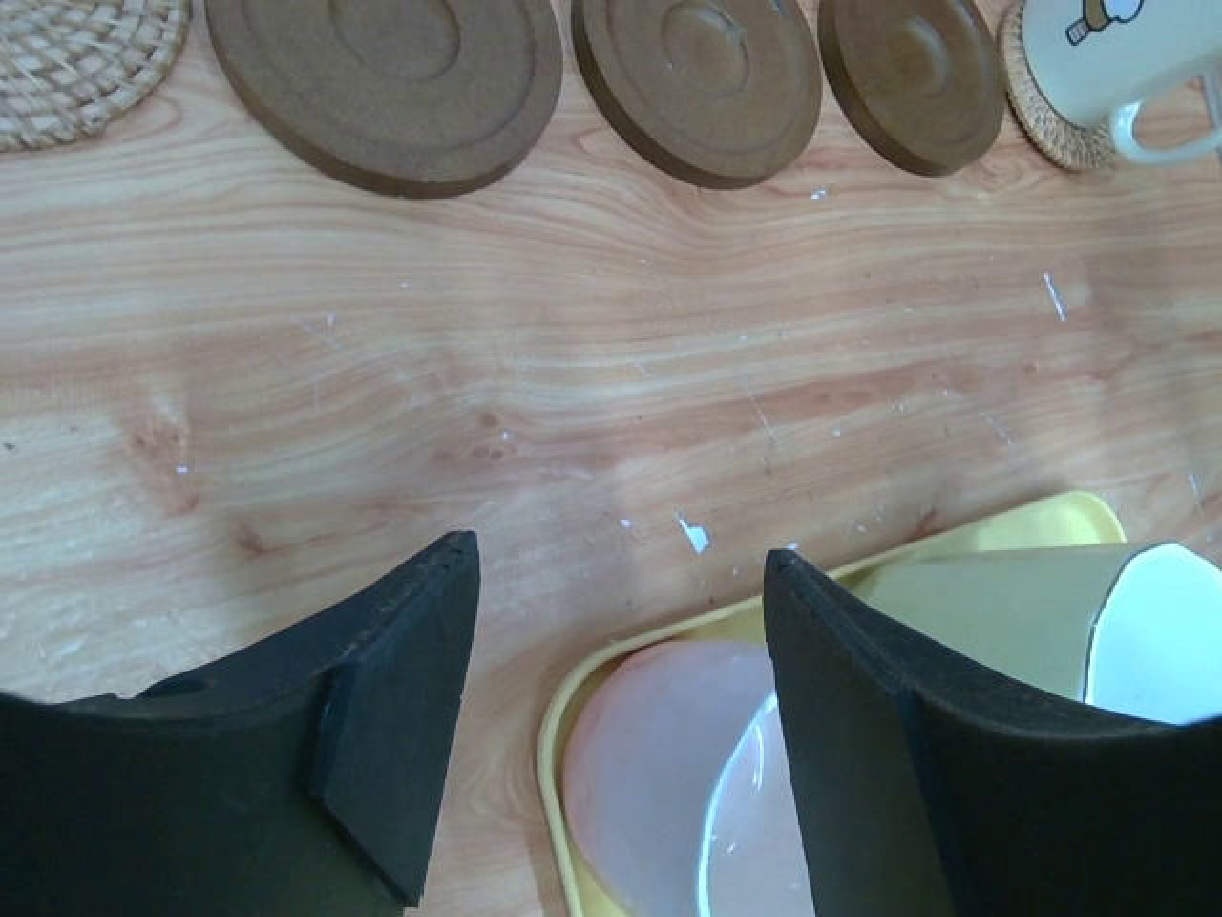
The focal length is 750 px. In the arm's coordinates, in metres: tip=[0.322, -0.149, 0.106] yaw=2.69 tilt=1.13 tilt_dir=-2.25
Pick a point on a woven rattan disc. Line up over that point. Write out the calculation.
Woven rattan disc: at (83, 62)
Where the gripper would land: (491, 577)
Offset right in the picture ≈ -0.123 m
Offset up in the picture ≈ 0.130 m
Picture right, in the arm's axes = (cos(yaw), sin(yaw)) = (cos(2.69), sin(2.69)) = (-0.900, 0.436)
Picture up, in the arm's axes = (-sin(yaw), cos(yaw)) = (-0.436, -0.900)
Move = offset right × picture right + offset up × picture up = -0.123 × (-0.900, 0.436) + 0.130 × (-0.436, -0.900) = (0.054, -0.171) m
Target = tip + move = (0.322, -0.149) + (0.054, -0.171) = (0.376, -0.320) m
Distance to move = √(0.054² + (-0.171)²) = 0.179 m
Lined up before moving (within 0.02 m)? 0.179 ≥ 0.02, so no
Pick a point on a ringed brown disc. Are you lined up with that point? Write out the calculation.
Ringed brown disc: at (405, 96)
Where the gripper would land: (491, 577)
Offset right in the picture ≈ -0.040 m
Offset up in the picture ≈ 0.146 m
Picture right, in the arm's axes = (cos(yaw), sin(yaw)) = (cos(2.69), sin(2.69)) = (-0.900, 0.436)
Picture up, in the arm's axes = (-sin(yaw), cos(yaw)) = (-0.436, -0.900)
Move = offset right × picture right + offset up × picture up = -0.040 × (-0.900, 0.436) + 0.146 × (-0.436, -0.900) = (-0.028, -0.149) m
Target = tip + move = (0.322, -0.149) + (-0.028, -0.149) = (0.294, -0.298) m
Distance to move = √((-0.028)² + (-0.149)²) = 0.152 m
Lined up (within 0.02 m)? 0.152 ≥ 0.02, so no
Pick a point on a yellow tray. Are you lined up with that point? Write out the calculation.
Yellow tray: at (1066, 520)
Where the gripper would land: (491, 577)
Offset right in the picture ≈ 0.277 m
Offset up in the picture ≈ 0.038 m
Picture right, in the arm's axes = (cos(yaw), sin(yaw)) = (cos(2.69), sin(2.69)) = (-0.900, 0.436)
Picture up, in the arm's axes = (-sin(yaw), cos(yaw)) = (-0.436, -0.900)
Move = offset right × picture right + offset up × picture up = 0.277 × (-0.900, 0.436) + 0.038 × (-0.436, -0.900) = (-0.266, 0.087) m
Target = tip + move = (0.322, -0.149) + (-0.266, 0.087) = (0.056, -0.062) m
Distance to move = √((-0.266)² + 0.087²) = 0.280 m
Lined up (within 0.02 m)? 0.280 ≥ 0.02, so no
